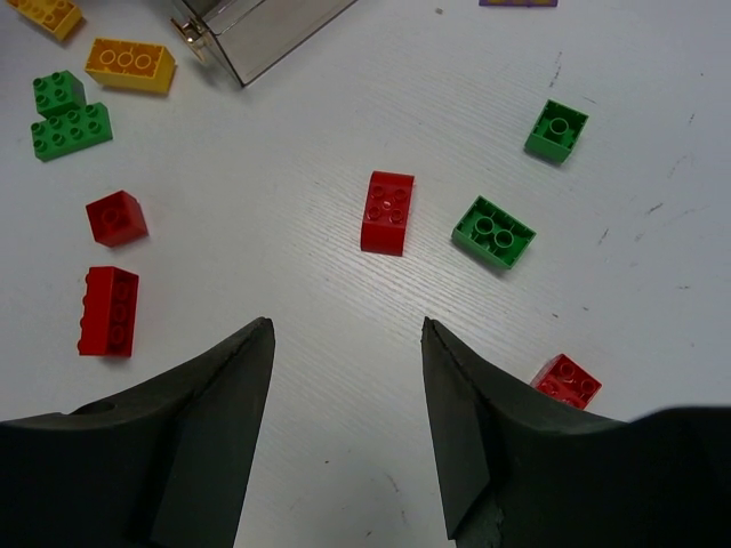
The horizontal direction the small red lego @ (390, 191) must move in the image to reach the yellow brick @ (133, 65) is left.
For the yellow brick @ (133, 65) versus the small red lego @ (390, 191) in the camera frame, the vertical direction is up.
